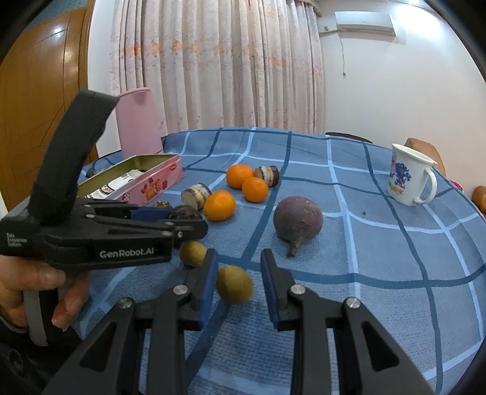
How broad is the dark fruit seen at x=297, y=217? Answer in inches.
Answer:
about 1.9 inches
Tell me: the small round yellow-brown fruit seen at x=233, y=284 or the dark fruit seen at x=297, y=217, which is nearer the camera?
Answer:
the small round yellow-brown fruit
